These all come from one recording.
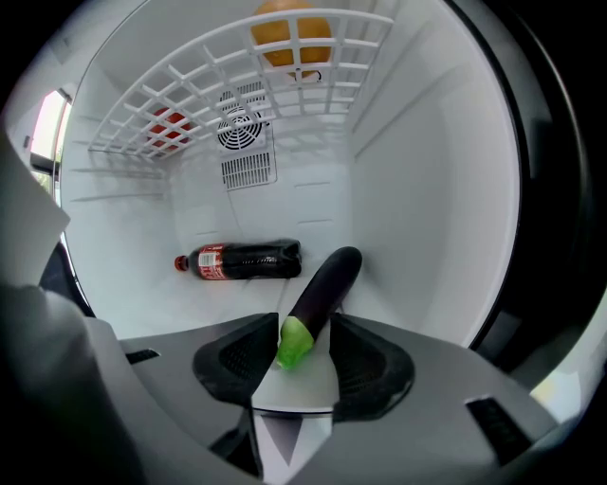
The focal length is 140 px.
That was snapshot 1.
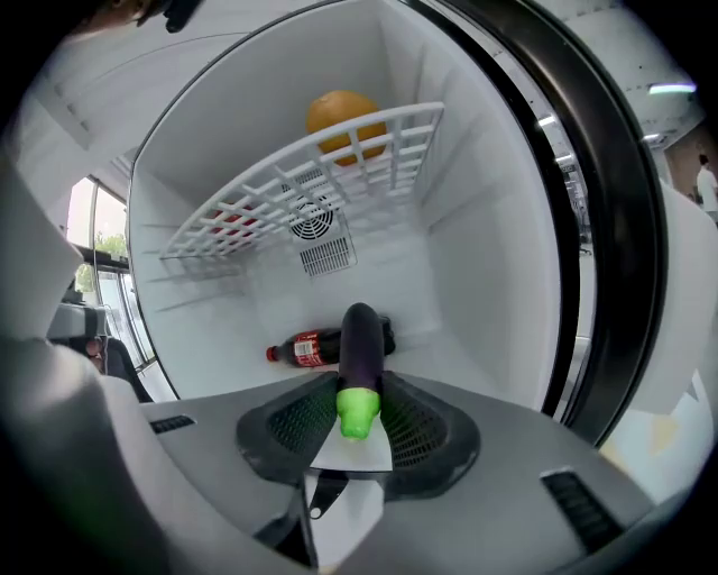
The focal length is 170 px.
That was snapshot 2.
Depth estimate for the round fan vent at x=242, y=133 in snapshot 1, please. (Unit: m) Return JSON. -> {"answer_m": 0.186}
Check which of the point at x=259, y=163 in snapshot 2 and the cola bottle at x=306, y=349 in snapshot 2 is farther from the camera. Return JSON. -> {"answer": "cola bottle at x=306, y=349 in snapshot 2"}
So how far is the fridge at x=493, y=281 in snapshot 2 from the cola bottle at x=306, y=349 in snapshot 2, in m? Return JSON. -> {"answer_m": 0.258}
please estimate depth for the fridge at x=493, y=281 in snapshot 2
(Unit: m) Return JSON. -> {"answer_m": 0.107}
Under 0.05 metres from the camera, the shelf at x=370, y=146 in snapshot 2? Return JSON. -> {"answer": false}
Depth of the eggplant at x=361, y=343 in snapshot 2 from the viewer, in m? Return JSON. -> {"answer_m": 0.113}
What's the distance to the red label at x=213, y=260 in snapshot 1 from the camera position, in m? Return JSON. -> {"answer_m": 0.194}
